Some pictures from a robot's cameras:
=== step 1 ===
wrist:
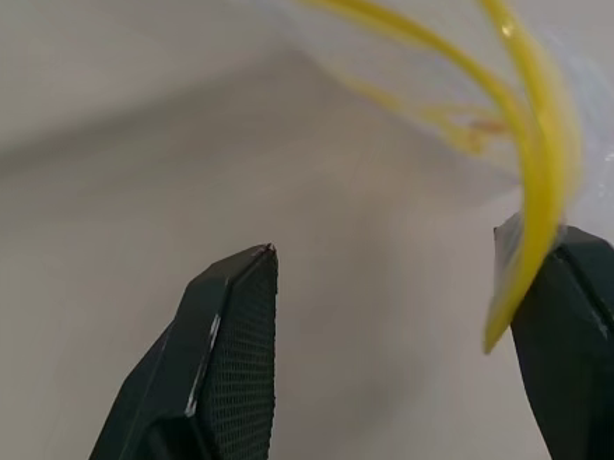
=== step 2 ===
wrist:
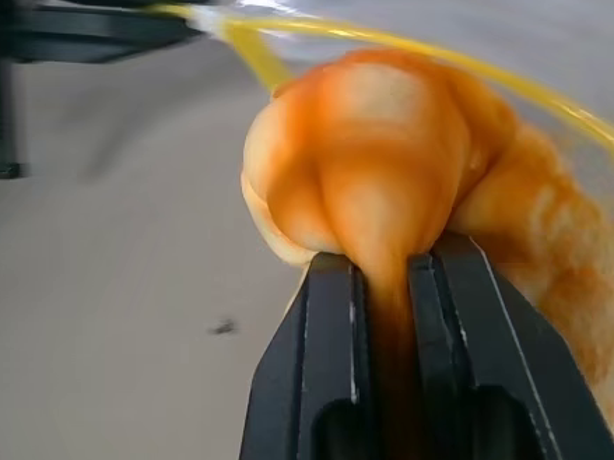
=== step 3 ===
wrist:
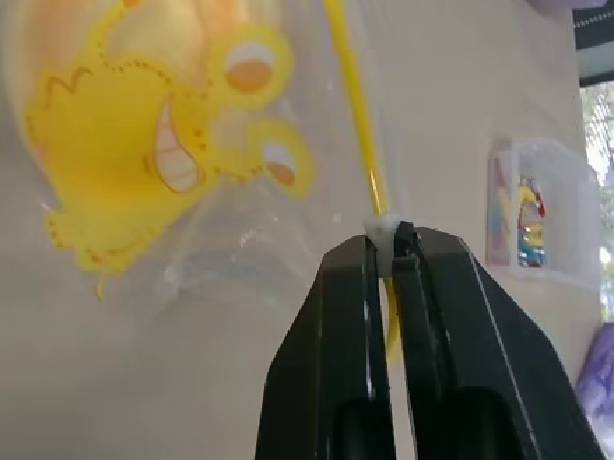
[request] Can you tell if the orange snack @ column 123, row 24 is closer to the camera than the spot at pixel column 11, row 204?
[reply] Yes
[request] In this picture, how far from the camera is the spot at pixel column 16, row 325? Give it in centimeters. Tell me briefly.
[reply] Looks like 16.0 cm.
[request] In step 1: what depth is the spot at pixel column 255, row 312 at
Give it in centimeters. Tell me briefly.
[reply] Depth: 8.7 cm.
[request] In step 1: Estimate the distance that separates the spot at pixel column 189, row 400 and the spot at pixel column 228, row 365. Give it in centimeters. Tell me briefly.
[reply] My estimate is 1.0 cm.
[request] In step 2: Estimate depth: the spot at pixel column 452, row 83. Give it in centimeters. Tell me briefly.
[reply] It's roughly 9.3 cm from the lens.
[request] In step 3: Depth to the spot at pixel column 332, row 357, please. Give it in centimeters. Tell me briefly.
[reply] About 6.7 cm from the camera.
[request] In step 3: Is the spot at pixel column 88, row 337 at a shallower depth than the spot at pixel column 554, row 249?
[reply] Yes
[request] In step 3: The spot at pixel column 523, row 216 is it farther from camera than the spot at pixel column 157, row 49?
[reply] Yes
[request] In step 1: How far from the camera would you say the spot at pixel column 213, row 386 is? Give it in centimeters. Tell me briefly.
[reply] Roughly 6.8 cm from the viewpoint.
